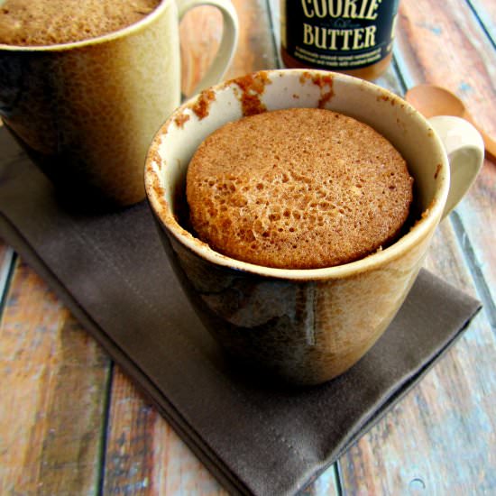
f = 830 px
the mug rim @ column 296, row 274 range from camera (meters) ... 0.240
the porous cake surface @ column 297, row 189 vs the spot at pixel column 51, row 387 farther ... spot at pixel column 51, row 387
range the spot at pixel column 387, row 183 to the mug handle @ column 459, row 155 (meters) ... 0.027
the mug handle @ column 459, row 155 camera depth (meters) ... 0.279
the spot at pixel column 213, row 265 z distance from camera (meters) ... 0.246
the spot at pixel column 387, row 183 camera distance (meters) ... 0.275
